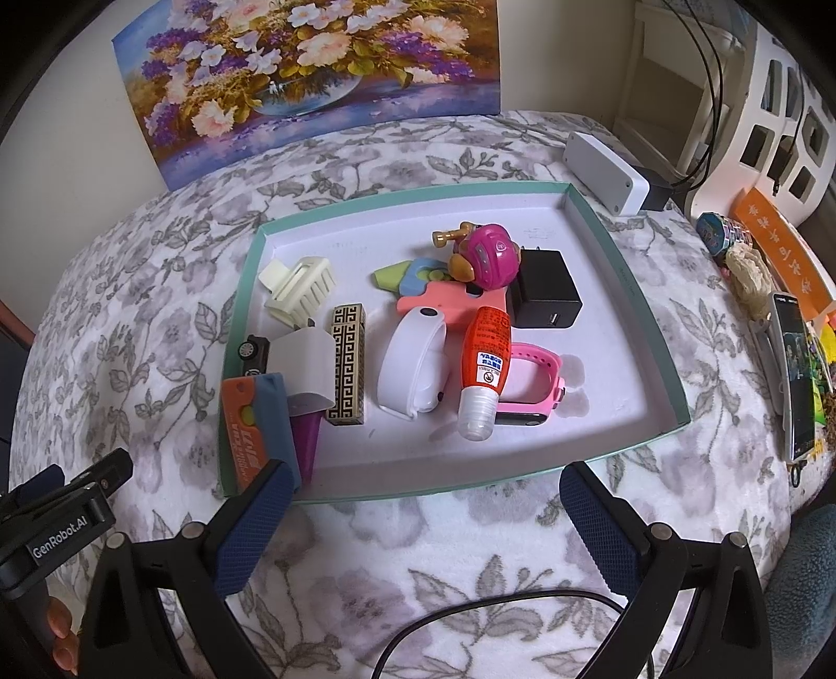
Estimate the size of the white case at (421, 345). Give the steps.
True size ≈ 6.1 cm
Endpoints: (401, 415), (433, 308)
Apparent size = sqrt((433 - 401)^2 + (415 - 308)^2) = 112 px
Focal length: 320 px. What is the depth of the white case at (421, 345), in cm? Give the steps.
Depth = focal length * true size / apparent size = 320 * 6.1 / 112 = 17.4 cm
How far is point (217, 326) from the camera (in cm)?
24.1
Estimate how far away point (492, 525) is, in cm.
16.5
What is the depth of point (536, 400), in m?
0.192
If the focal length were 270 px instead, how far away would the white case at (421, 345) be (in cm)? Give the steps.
Depth = focal length * true size / apparent size = 270 * 6.1 / 112 = 14.7 cm
